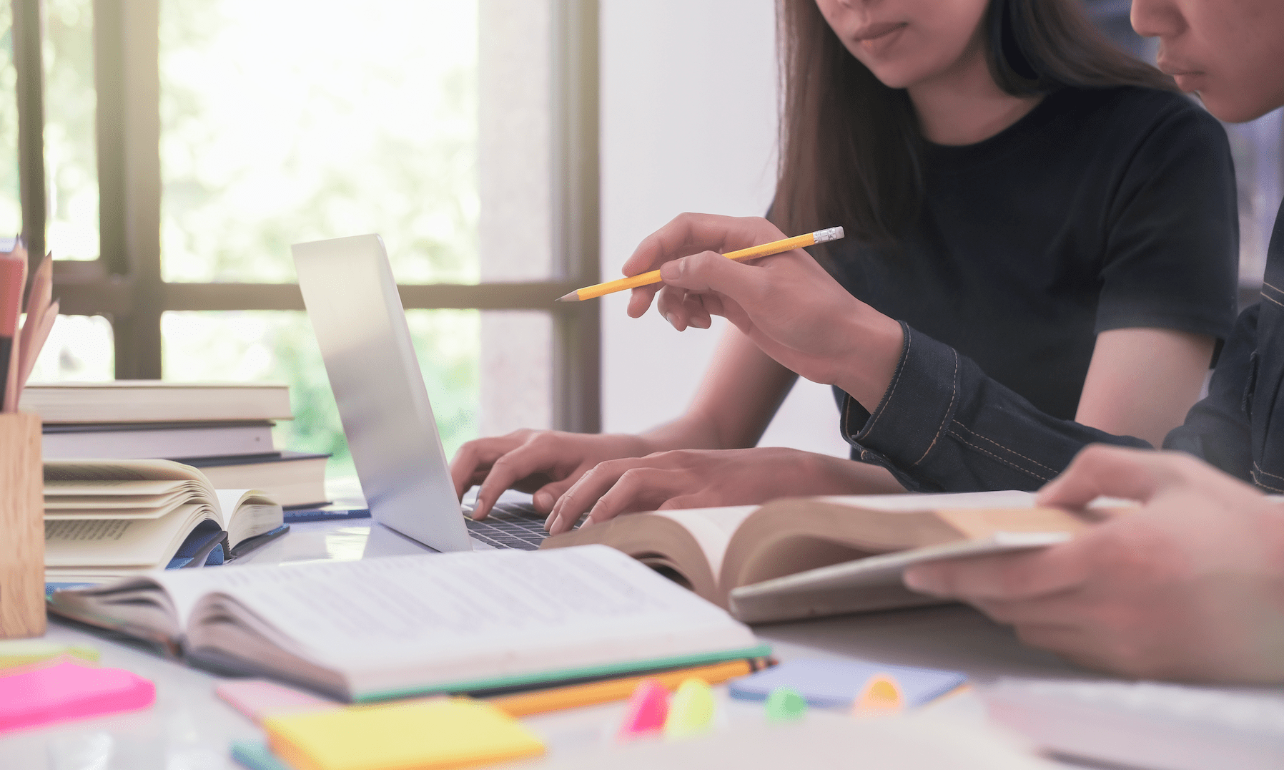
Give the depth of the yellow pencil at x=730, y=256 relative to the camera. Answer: 90.0 cm.
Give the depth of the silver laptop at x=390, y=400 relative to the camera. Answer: 81.6 cm.
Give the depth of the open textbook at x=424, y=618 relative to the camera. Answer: 57.1 cm.
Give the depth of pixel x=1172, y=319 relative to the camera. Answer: 104.9 cm.
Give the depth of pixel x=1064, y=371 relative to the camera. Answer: 121.2 cm.
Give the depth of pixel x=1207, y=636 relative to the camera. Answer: 55.3 cm.
